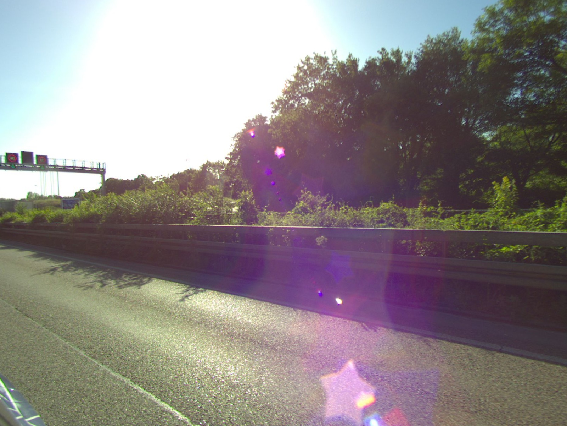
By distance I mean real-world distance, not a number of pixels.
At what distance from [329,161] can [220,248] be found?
2810 cm

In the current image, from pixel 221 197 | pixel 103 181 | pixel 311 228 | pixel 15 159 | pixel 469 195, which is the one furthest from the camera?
pixel 103 181

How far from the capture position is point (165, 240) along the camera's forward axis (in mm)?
11047

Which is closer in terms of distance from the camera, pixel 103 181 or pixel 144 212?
pixel 144 212

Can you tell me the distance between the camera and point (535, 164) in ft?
70.2

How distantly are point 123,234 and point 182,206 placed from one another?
7.92 feet

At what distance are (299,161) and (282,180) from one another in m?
9.86

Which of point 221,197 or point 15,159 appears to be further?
point 15,159

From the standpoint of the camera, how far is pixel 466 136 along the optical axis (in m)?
22.8

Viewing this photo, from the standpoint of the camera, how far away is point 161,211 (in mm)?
12624

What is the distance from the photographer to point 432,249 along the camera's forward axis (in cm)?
660

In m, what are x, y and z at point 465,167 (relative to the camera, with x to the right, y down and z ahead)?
(12.08, -2.90, 23.44)

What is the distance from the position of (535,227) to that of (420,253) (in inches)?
69.3

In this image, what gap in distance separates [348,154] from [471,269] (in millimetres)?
28008

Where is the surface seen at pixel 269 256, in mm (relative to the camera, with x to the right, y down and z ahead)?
(-316, 937, 7885)

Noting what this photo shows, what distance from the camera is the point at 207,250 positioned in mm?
9395

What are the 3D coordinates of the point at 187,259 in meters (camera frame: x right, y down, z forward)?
(-2.84, 1.32, 10.44)

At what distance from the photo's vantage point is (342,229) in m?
6.94

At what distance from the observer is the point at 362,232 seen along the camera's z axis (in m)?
6.55

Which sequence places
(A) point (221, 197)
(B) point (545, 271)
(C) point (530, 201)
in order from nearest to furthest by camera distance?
(B) point (545, 271) < (A) point (221, 197) < (C) point (530, 201)

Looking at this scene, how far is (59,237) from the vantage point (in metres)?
17.4

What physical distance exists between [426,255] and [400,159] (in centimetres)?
2233

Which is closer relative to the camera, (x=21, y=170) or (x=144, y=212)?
(x=144, y=212)
